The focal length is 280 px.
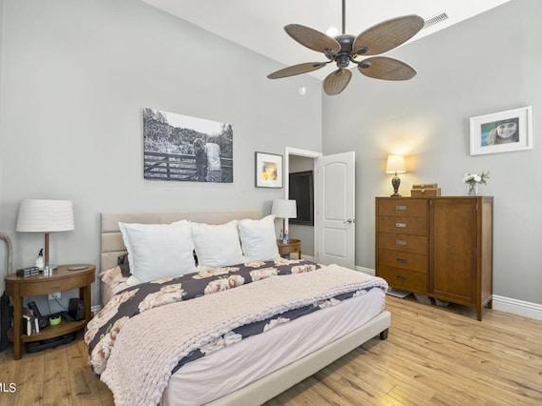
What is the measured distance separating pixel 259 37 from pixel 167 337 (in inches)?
147

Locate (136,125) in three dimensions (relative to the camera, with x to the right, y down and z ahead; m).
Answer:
(-1.47, -0.85, 3.10)

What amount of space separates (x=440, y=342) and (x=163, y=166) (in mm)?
3327

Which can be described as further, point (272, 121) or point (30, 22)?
point (272, 121)

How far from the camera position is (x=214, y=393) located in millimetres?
1371

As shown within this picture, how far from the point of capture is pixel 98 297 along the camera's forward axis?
290cm

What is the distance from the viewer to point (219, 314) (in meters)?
1.58

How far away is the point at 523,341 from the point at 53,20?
5199 millimetres

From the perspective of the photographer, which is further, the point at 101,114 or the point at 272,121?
the point at 272,121

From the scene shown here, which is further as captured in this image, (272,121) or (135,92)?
(272,121)

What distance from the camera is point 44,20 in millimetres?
2613

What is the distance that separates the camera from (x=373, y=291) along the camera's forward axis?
7.71 feet

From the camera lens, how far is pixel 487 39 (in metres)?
3.15

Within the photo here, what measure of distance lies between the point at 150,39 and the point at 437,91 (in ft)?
11.8

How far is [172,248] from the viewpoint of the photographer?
2518mm

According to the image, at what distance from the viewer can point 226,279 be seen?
217 centimetres

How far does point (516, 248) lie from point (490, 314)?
788 millimetres

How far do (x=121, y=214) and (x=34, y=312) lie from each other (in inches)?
41.6

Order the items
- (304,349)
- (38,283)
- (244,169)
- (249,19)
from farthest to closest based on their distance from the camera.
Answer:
(244,169) → (249,19) → (38,283) → (304,349)

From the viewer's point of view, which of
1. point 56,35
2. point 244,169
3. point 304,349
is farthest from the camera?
point 244,169

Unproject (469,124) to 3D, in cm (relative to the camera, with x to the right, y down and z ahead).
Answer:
(242, -96, 328)

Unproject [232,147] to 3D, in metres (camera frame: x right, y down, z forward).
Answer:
(-0.53, -0.77, 3.85)

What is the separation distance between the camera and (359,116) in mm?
4501
